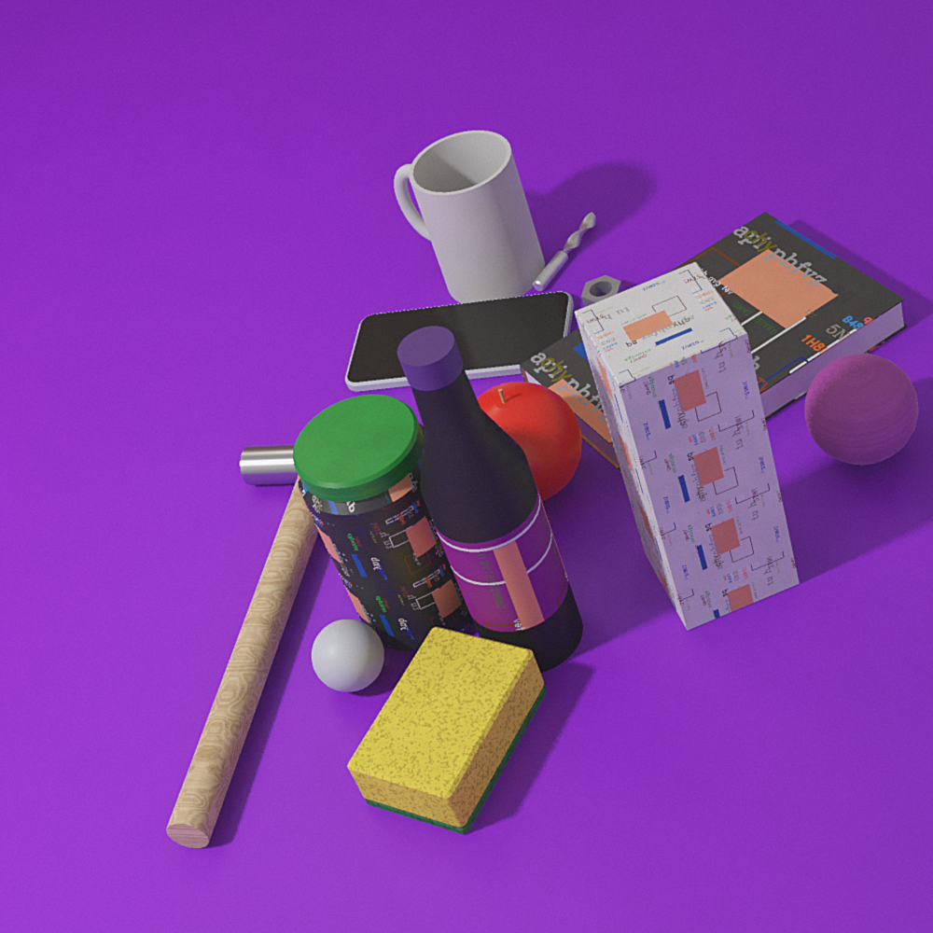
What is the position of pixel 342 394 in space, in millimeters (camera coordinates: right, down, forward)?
(-88, -51, 1253)

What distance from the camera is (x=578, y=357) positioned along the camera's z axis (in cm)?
117.6

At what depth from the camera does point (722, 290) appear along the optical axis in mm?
1185

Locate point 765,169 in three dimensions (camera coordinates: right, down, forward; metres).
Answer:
(0.221, -0.220, 1.307)

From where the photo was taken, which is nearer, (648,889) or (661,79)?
(648,889)

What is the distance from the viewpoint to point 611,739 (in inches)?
38.51

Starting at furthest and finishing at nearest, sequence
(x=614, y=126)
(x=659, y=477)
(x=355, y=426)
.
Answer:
(x=614, y=126), (x=355, y=426), (x=659, y=477)

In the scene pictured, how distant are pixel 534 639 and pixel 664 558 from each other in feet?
0.290

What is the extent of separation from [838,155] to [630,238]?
165 mm

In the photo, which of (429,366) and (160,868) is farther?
(160,868)

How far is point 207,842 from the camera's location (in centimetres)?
99.3

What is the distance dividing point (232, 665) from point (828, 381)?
1.286 ft

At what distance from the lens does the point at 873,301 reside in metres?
1.138

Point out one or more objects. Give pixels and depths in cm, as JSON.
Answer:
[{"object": "hammer", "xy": [246, 652], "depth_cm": 106.3}, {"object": "jar", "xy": [379, 518], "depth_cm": 97.7}]

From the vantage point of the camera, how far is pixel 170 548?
118.6 cm

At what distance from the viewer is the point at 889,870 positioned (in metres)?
0.876

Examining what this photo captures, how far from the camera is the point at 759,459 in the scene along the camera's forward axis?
94.8cm

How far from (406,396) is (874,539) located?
35.8 cm
